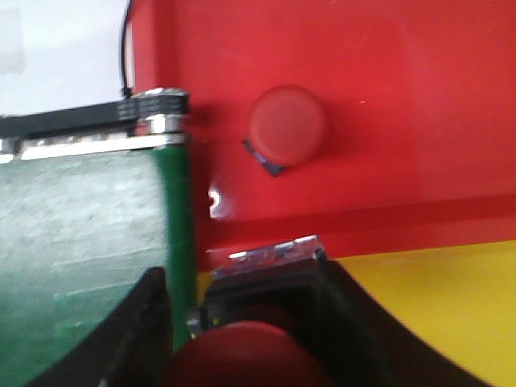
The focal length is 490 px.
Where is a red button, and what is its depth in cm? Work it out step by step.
Pixel: (246, 376)
Endpoints: (168, 371), (325, 371)
Size in pixels = 325 - 168 = 157 px
Real size: about 3.0 cm
Depth = focal length * real size / size in pixels = 490 * 3.0 / 157 = 9.4 cm
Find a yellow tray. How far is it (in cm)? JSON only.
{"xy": [461, 312], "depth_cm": 30.1}
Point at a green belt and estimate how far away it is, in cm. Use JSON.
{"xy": [52, 272], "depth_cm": 23.7}
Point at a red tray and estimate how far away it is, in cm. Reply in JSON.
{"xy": [371, 31], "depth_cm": 31.0}
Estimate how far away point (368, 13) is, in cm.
31.1
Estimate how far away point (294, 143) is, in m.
0.229
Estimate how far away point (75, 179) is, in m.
0.238
